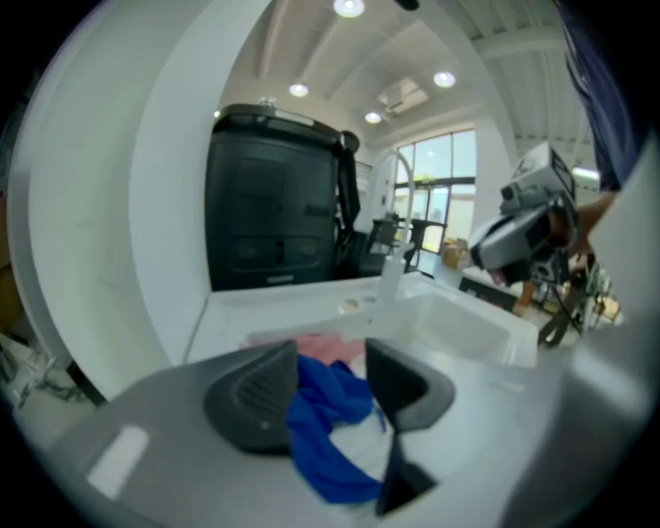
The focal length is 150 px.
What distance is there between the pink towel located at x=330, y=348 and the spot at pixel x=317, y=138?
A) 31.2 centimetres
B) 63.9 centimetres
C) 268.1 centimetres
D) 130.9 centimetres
B) 63.9 centimetres

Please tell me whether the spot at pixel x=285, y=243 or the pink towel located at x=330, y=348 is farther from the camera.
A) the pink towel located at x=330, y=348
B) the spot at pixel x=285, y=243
B) the spot at pixel x=285, y=243

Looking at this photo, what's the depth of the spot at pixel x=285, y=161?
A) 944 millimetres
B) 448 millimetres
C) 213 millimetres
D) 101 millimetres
B) 448 millimetres

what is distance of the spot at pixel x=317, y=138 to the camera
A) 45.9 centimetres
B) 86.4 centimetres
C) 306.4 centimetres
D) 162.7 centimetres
A) 45.9 centimetres

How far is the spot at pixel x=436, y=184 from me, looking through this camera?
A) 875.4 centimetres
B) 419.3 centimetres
B) 419.3 centimetres

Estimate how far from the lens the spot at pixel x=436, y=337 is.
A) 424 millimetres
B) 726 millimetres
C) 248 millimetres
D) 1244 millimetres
A) 424 millimetres

